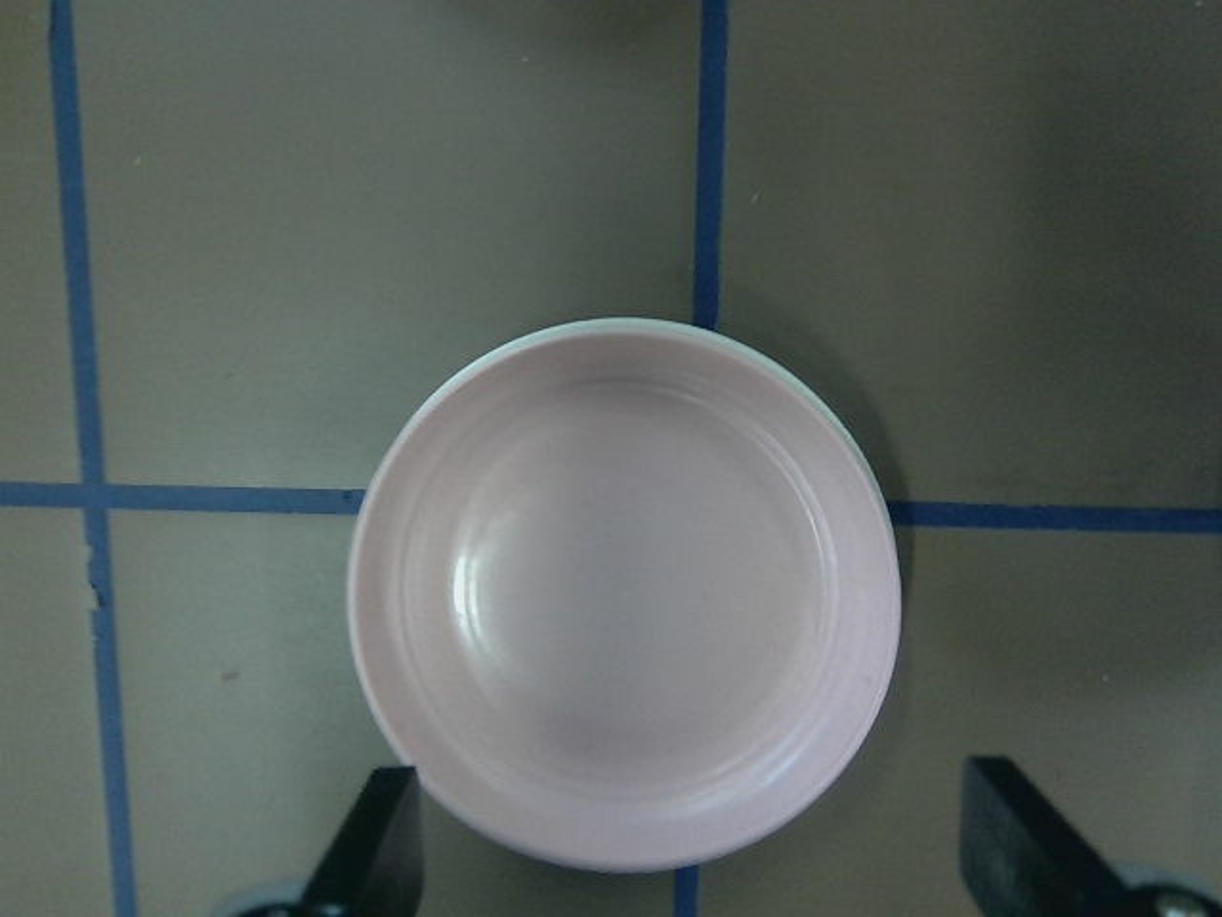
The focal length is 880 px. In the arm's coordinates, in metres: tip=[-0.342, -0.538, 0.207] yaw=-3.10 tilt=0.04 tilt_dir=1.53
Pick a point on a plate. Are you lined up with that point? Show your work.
Plate: pixel (625, 581)
Going straight down, the gripper lands at: (648, 528)
Gap right in the image ~ -0.010 m
Gap up in the image ~ -0.023 m
Image right, in the arm's axes = (cos(yaw), sin(yaw)) = (cos(-3.10), sin(-3.10)) = (-0.999, -0.042)
Image up, in the arm's axes = (-sin(yaw), cos(yaw)) = (0.042, -0.999)
Move = gap right * image right + gap up * image up = -0.010 * (-0.999, -0.042) + (-0.023) * (0.042, -0.999) = (0.009, 0.023) m
Target = tip + move = (-0.342, -0.538) + (0.009, 0.023) = (-0.333, -0.515) m
Length of the move = sqrt(0.009**2 + 0.023**2) = 0.025 m
Lined up (within 0.02 m)? 0.025 >= 0.02, so no
